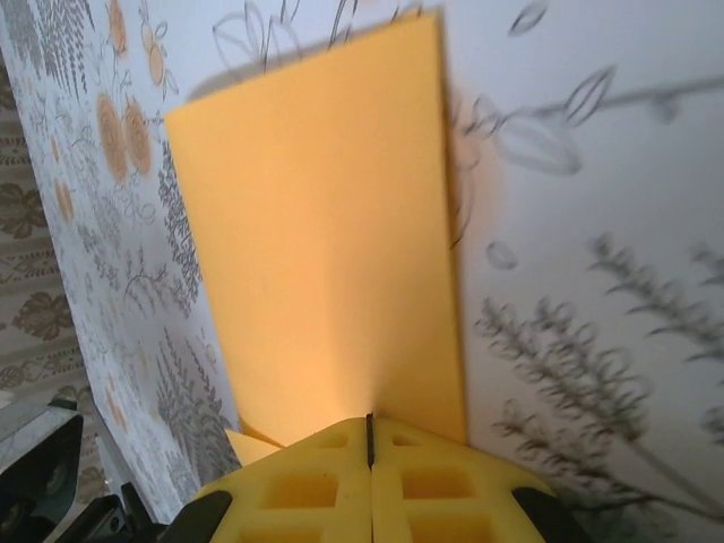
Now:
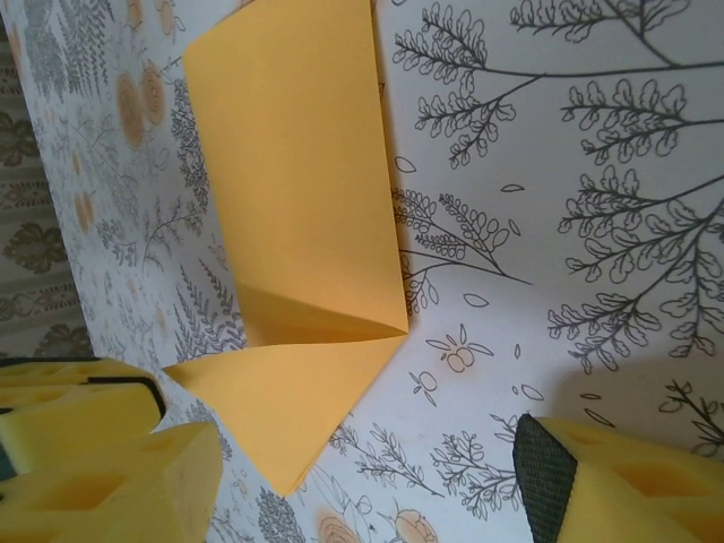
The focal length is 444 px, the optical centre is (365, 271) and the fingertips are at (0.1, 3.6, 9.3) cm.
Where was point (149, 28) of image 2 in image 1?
[135, 64]
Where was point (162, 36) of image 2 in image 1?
[150, 83]
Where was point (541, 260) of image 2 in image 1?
out of view
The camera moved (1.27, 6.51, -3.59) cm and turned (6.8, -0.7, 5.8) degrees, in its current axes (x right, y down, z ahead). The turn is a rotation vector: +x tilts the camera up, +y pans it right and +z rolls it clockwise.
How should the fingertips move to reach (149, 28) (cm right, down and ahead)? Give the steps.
Same point in image 1: (135, 64)
Lens distortion: small
With the camera's turn undone = (135, 64) rotated by (-6.8, 0.7, -5.8) degrees = (135, 148)
Shift in y = 148 - 28 = 120 px
Pixels from centre = 148 - 271 = -123 px
Depth = (focal length * move down - pixels from centre * move ahead) / shift = (444 * 6.51 - (-123) * (-3.59)) / 120 = (2890.44 - 441.57) / 120 = 2448.87 / 120 = 20.4 cm
Right of the camera: about -10.1 cm
Down from the camera: about -11.3 cm
Offset = (right, down, depth) - fingertips = (-10.1, -11.3, 20.4) - (0.1, 3.6, 9.3) = (-10.2, -14.9, 11.1) cm
Between the fingers? no
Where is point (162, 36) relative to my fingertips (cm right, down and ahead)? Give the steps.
Same point in image 1: (150, 83)
Lens distortion: small
With the camera's turn undone = (150, 83) rotated by (-6.8, 0.7, -5.8) degrees = (150, 164)
Shift in y = 164 - 36 = 128 px
Pixels from centre = 164 - 271 = -107 px
Depth = (focal length * move down - pixels from centre * move ahead) / shift = (444 * 6.51 - (-107) * (-3.59)) / 128 = (2890.44 - 384.13) / 128 = 2506.31 / 128 = 19.6 cm
Right of the camera: about -9.1 cm
Down from the camera: about -10.5 cm
Offset = (right, down, depth) - fingertips = (-9.1, -10.5, 19.6) - (0.1, 3.6, 9.3) = (-9.2, -14.1, 10.3) cm
Between the fingers? no
